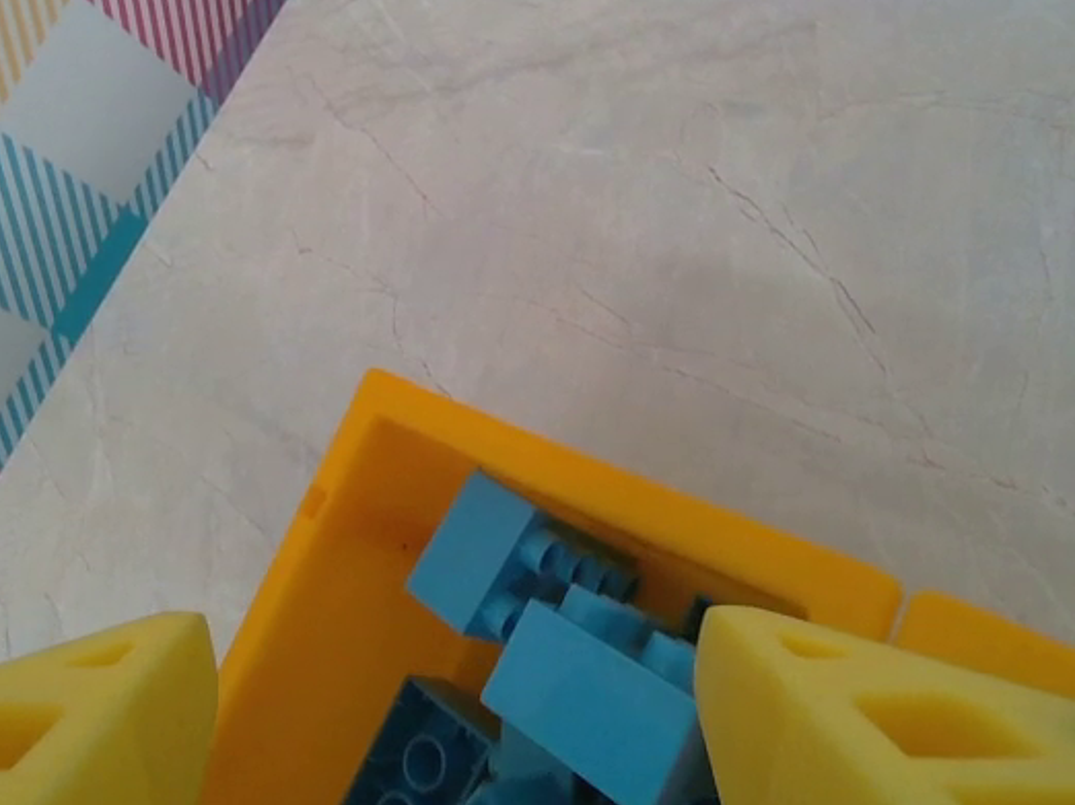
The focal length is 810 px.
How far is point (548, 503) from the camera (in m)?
0.167
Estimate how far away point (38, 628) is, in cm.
35.7
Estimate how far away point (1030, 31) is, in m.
0.218
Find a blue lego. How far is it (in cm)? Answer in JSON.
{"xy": [497, 554], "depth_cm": 17.2}
